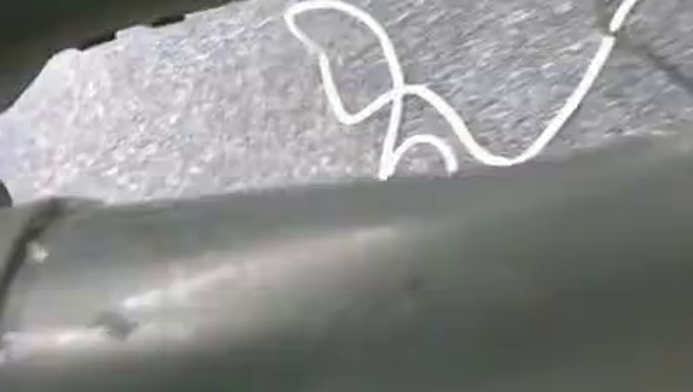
In this image, is the spot at (228, 94) over 80cm away from the camera? Write 1 for yes and 0 for no.
1
Is the spot at (514, 95) set back farther from the camera than the spot at (40, 145)? Write 1 for yes and 0 for no.
0
Would you say the spot at (465, 133) sits under 35cm away from the camera? Write 1 for yes and 0 for no.
0
How far is the spot at (329, 164) from where the picture was taken in centimeters?
Approximately 88.4cm.
How far does the camera sit from the spot at (524, 12) in centimeters?
Approximately 70.6cm.
